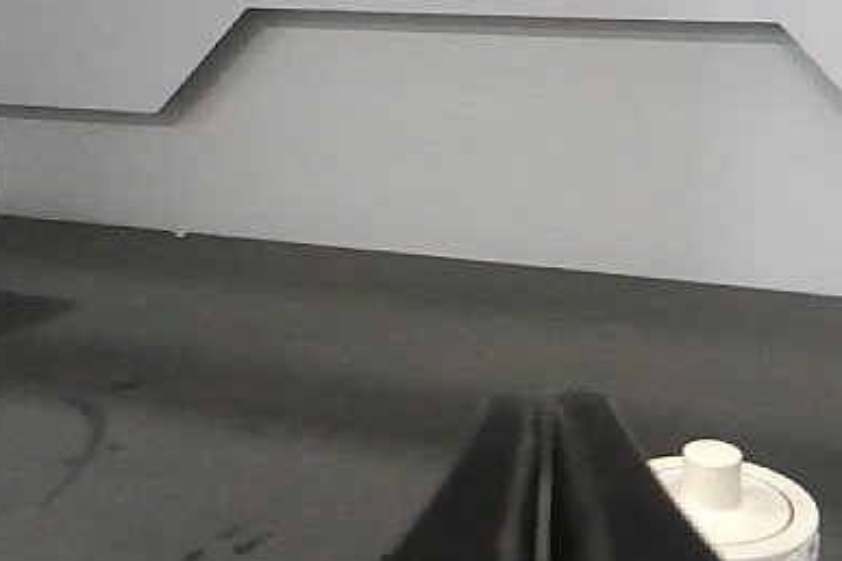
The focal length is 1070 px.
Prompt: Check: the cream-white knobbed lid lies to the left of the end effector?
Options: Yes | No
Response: No

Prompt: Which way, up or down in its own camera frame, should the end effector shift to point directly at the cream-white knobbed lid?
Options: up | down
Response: down

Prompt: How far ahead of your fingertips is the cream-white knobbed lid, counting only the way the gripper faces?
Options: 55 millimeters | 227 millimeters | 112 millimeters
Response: 227 millimeters

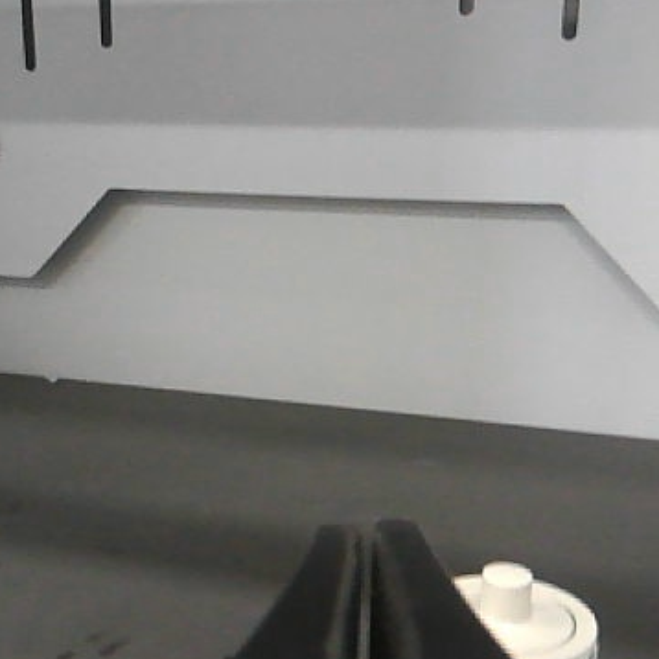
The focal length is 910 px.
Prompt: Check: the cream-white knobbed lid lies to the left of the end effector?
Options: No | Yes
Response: No

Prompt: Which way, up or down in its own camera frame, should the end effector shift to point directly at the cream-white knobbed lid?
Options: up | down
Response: down

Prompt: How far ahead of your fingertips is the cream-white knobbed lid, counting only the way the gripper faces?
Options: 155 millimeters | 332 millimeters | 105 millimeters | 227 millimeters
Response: 227 millimeters

